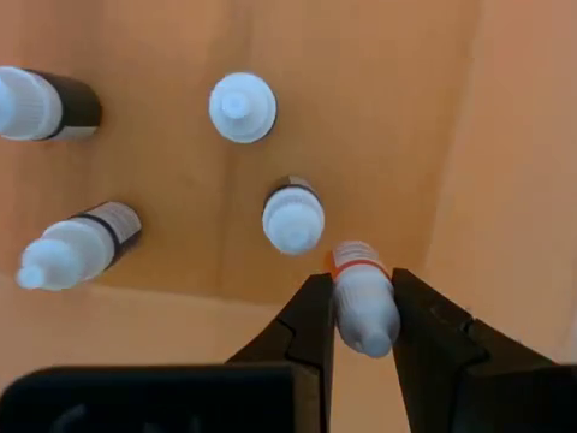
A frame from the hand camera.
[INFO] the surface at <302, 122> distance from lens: 0.130m
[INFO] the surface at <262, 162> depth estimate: 0.133m
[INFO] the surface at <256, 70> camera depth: 0.127m
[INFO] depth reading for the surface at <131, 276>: 0.140m
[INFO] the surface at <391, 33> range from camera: 0.125m
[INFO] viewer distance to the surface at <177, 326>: 0.144m
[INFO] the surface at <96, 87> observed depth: 0.127m
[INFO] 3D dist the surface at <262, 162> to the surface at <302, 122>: 0.019m
